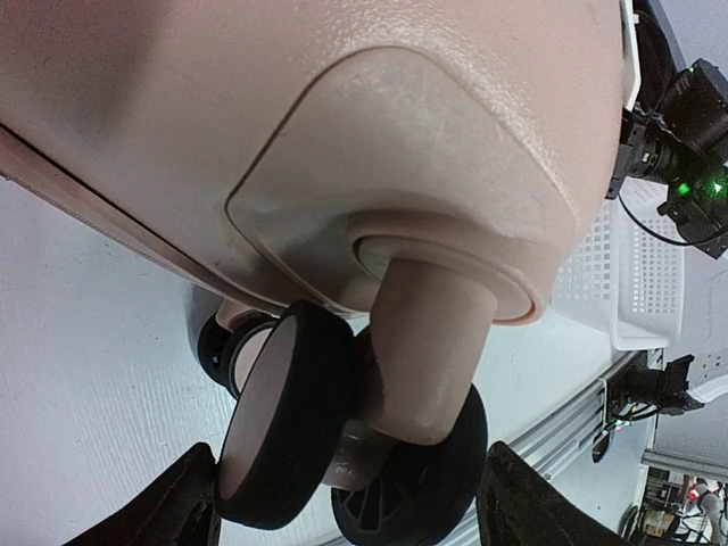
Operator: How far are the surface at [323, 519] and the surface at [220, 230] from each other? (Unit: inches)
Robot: 11.3 inches.
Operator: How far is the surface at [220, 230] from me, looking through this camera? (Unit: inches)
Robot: 3.4 inches.
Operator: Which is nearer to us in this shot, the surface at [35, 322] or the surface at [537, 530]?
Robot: The surface at [537, 530].
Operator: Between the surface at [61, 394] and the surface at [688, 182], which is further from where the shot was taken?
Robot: The surface at [688, 182].
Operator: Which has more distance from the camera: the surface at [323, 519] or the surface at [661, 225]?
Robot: The surface at [661, 225].
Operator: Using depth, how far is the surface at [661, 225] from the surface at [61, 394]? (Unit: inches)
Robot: 31.8 inches.
